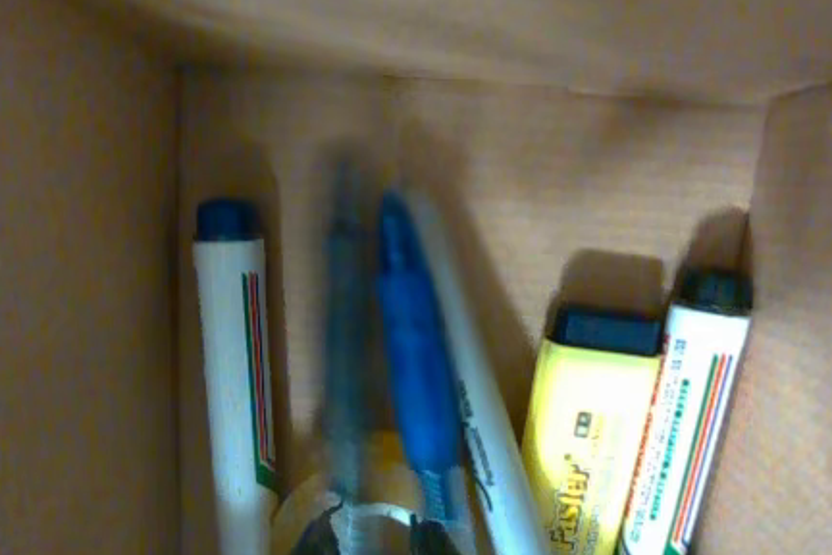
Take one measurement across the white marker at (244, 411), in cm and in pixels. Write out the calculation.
Physical span ≈ 1.4 cm
Edges: (209, 414), (271, 409)
Span in pixels = sqrt((271 - 209)^2 + (414 - 409)^2) = 62 px
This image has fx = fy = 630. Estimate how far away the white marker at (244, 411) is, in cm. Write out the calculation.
Depth = focal length * physical span / span in pixels = 630 * 1.4 / 62 = 14.2 cm
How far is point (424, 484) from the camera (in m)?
0.139
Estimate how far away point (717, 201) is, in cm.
13.8
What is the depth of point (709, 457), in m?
0.142
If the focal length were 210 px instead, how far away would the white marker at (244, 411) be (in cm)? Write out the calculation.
Depth = focal length * physical span / span in pixels = 210 * 1.4 / 62 = 4.7 cm
